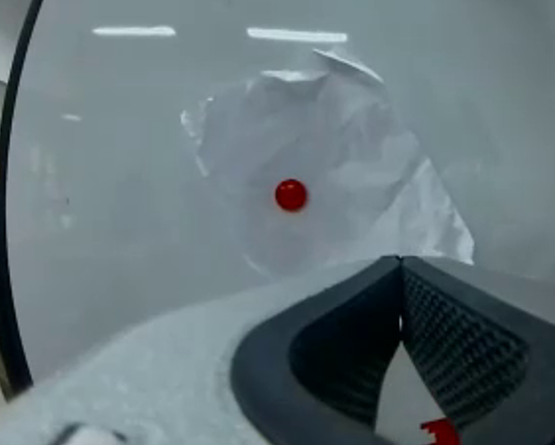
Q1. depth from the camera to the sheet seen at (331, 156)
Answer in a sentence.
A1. The sheet seen at (331, 156) sits about 29.8 centimeters away.

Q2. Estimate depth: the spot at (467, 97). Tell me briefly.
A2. Estimated at 27.1 centimeters.

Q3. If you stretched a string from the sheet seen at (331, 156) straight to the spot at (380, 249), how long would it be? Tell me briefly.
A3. 10.5 centimeters or so.

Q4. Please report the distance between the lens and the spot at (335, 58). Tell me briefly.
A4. 26.6 centimeters.

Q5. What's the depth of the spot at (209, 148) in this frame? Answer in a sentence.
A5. I'd estimate 31.5 centimeters.

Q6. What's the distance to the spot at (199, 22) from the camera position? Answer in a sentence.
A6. The camera is 29.9 centimeters from the spot at (199, 22).

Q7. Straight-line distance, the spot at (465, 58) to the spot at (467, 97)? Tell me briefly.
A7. Approximately 5.3 centimeters.

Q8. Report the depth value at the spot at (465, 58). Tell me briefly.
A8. Close to 26.3 centimeters.

